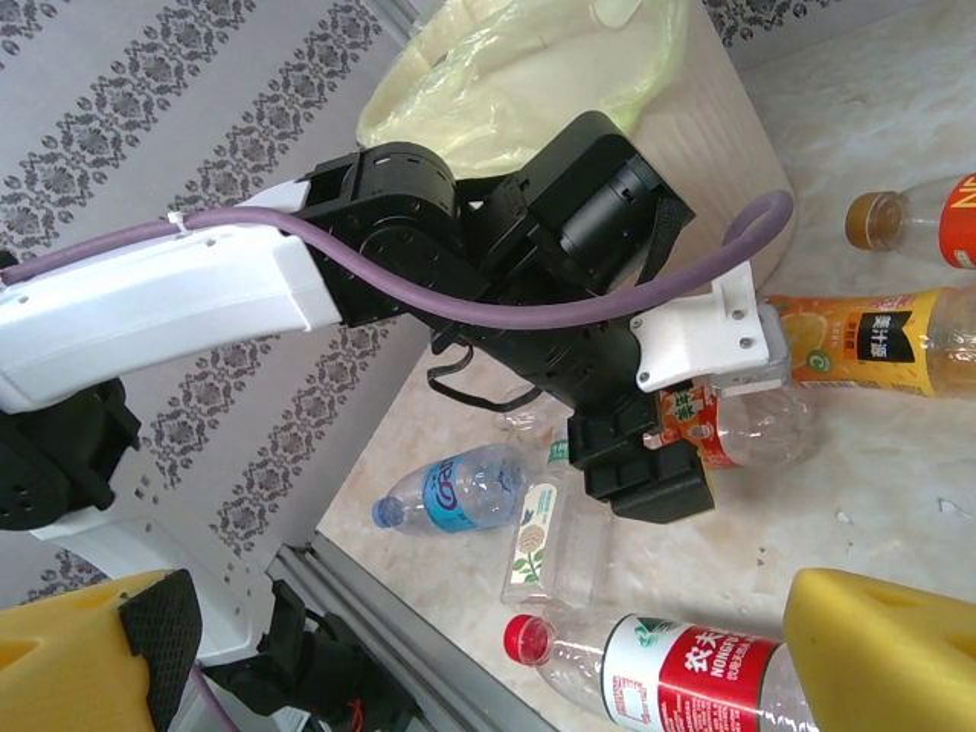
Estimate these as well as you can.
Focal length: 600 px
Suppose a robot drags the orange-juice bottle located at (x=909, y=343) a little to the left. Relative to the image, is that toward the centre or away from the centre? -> toward the centre
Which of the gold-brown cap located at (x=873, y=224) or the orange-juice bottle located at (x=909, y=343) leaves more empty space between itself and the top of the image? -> the orange-juice bottle
